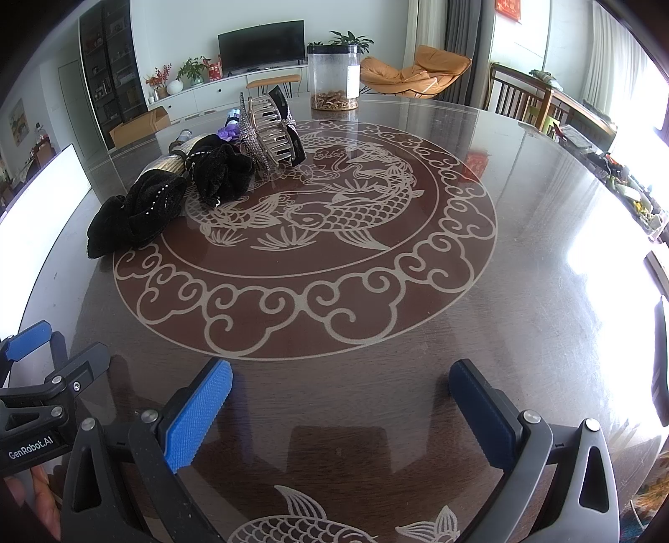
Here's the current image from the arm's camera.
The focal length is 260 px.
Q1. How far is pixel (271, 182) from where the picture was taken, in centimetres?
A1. Looks like 21 centimetres.

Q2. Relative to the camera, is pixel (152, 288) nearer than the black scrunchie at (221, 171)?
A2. yes

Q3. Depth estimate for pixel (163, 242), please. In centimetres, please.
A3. The camera is 17 centimetres from pixel (163, 242).

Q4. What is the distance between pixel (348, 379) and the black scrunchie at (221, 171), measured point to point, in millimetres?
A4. 174 millimetres

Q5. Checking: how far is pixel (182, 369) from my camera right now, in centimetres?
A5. Its depth is about 11 centimetres.

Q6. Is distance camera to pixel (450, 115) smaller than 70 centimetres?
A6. yes

